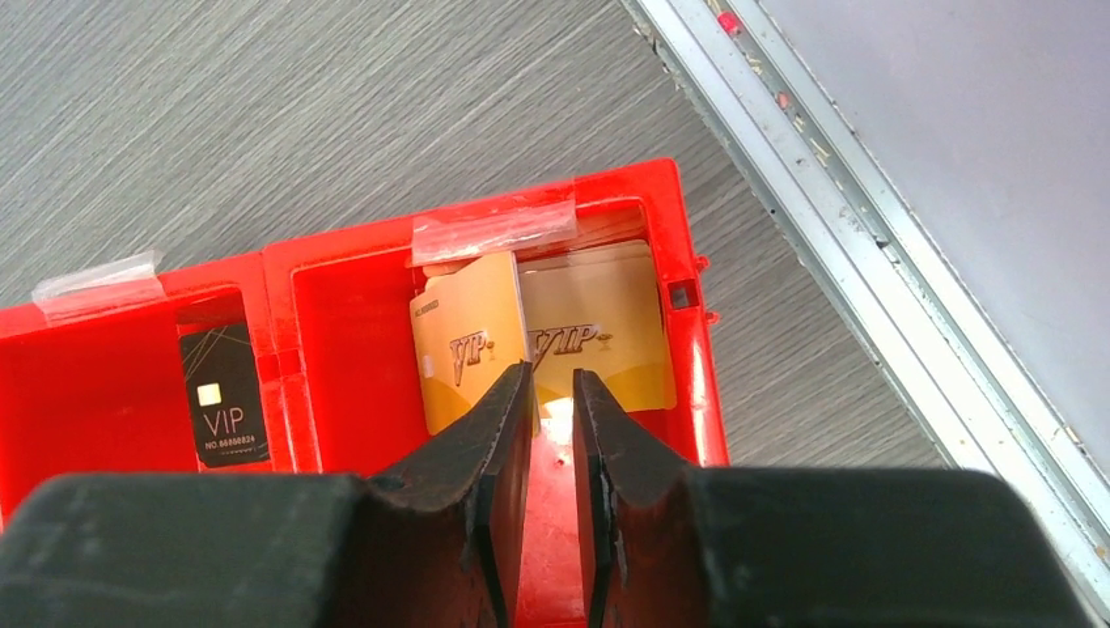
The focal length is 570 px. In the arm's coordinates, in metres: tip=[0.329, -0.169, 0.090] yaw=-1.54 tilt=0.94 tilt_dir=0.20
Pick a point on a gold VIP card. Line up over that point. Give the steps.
Gold VIP card: at (467, 317)
Where the gripper would land: (593, 367)
Gap right in the picture ≈ -0.031 m
Gap up in the picture ≈ 0.018 m
Picture right, in the arm's axes = (cos(yaw), sin(yaw)) = (cos(-1.54), sin(-1.54)) = (0.031, -1.000)
Picture up, in the arm's axes = (-sin(yaw), cos(yaw)) = (1.000, 0.031)
Move = gap right × picture right + gap up × picture up = -0.031 × (0.031, -1.000) + 0.018 × (1.000, 0.031) = (0.017, 0.032) m
Goal = tip + move = (0.329, -0.169) + (0.017, 0.032) = (0.346, -0.137) m
Distance to move = √(0.017² + 0.032²) = 0.036 m
Lined up to begin with (within 0.02 m)? 0.036 ≥ 0.02, so no
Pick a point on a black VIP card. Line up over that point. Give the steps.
Black VIP card: at (217, 353)
Where the gripper would land: (593, 367)
Gap right in the picture ≈ -0.161 m
Gap up in the picture ≈ 0.004 m
Picture right, in the arm's axes = (cos(yaw), sin(yaw)) = (cos(-1.54), sin(-1.54)) = (0.031, -1.000)
Picture up, in the arm's axes = (-sin(yaw), cos(yaw)) = (1.000, 0.031)
Move = gap right × picture right + gap up × picture up = -0.161 × (0.031, -1.000) + 0.004 × (1.000, 0.031) = (-0.001, 0.161) m
Goal = tip + move = (0.329, -0.169) + (-0.001, 0.161) = (0.328, -0.008) m
Distance to move = √((-0.001)² + 0.161²) = 0.161 m
Lined up to begin with (within 0.02 m)? 0.161 ≥ 0.02, so no
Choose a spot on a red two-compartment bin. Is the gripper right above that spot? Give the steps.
Red two-compartment bin: at (317, 293)
Where the gripper would land: (593, 367)
Gap right in the picture ≈ -0.071 m
Gap up in the picture ≈ 0.024 m
Picture right, in the arm's axes = (cos(yaw), sin(yaw)) = (cos(-1.54), sin(-1.54)) = (0.031, -1.000)
Picture up, in the arm's axes = (-sin(yaw), cos(yaw)) = (1.000, 0.031)
Move = gap right × picture right + gap up × picture up = -0.071 × (0.031, -1.000) + 0.024 × (1.000, 0.031) = (0.022, 0.072) m
Goal = tip + move = (0.329, -0.169) + (0.022, 0.072) = (0.351, -0.097) m
Distance to move = √(0.022² + 0.072²) = 0.075 m
Lined up (within 0.02 m)? 0.075 ≥ 0.02, so no
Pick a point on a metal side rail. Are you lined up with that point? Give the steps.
Metal side rail: at (937, 349)
Where the gripper would land: (593, 367)
Gap right in the picture ≈ 0.131 m
Gap up in the picture ≈ 0.008 m
Picture right, in the arm's axes = (cos(yaw), sin(yaw)) = (cos(-1.54), sin(-1.54)) = (0.031, -1.000)
Picture up, in the arm's axes = (-sin(yaw), cos(yaw)) = (1.000, 0.031)
Move = gap right × picture right + gap up × picture up = 0.131 × (0.031, -1.000) + 0.008 × (1.000, 0.031) = (0.012, -0.131) m
Goal = tip + move = (0.329, -0.169) + (0.012, -0.131) = (0.341, -0.300) m
Distance to move = √(0.012² + (-0.131)²) = 0.132 m
Lined up (within 0.02 m)? 0.132 ≥ 0.02, so no
